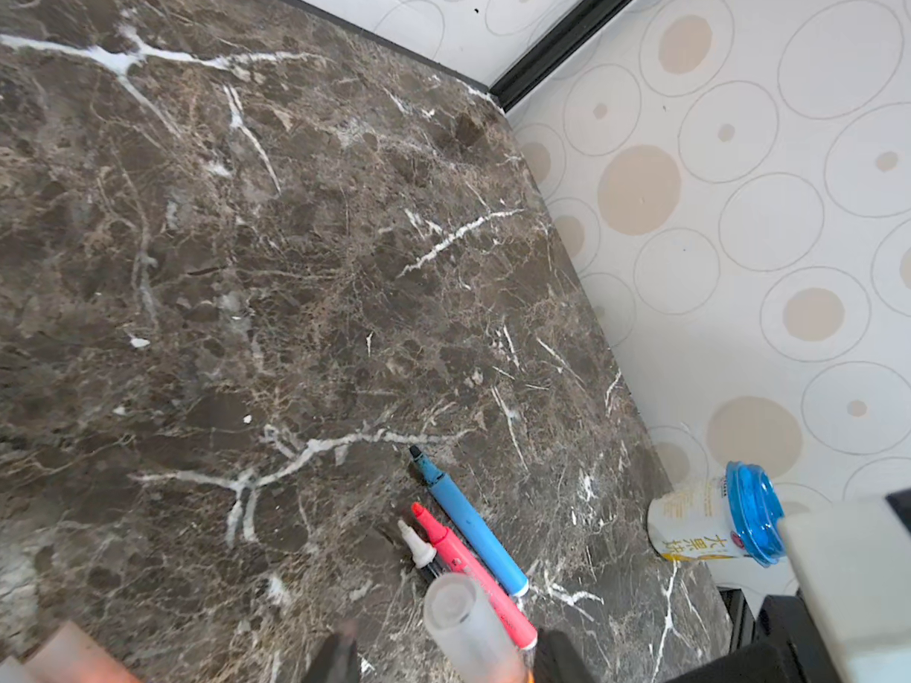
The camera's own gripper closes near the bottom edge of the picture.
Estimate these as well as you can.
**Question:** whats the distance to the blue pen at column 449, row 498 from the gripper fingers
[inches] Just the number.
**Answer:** 9

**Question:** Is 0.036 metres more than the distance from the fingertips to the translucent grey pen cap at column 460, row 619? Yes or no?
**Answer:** yes

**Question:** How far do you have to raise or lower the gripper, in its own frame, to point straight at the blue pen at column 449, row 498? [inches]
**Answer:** 5 down

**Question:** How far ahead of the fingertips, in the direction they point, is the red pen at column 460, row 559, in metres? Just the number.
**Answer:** 0.16

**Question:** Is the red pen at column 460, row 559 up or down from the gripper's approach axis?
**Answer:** down

